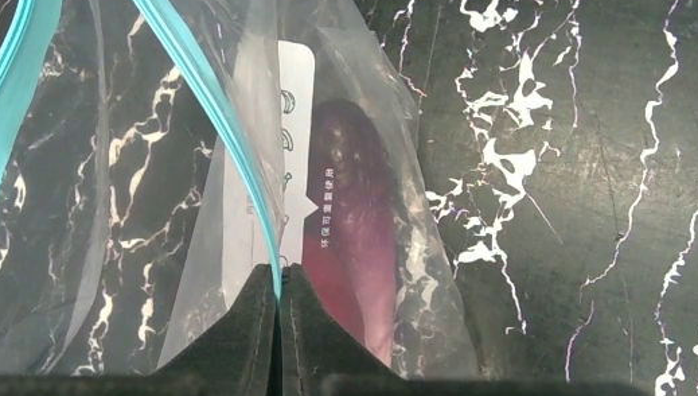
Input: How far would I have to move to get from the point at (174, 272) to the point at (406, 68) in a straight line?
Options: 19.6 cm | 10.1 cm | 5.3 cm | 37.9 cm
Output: 19.6 cm
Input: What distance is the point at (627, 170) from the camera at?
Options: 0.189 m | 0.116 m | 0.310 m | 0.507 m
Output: 0.310 m
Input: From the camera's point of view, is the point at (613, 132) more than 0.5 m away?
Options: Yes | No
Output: No
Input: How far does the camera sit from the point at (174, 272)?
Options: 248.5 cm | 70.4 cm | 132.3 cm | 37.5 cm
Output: 37.5 cm
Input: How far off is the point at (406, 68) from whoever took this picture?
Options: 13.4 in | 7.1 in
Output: 13.4 in
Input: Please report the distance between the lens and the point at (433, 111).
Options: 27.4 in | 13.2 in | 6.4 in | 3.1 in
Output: 13.2 in
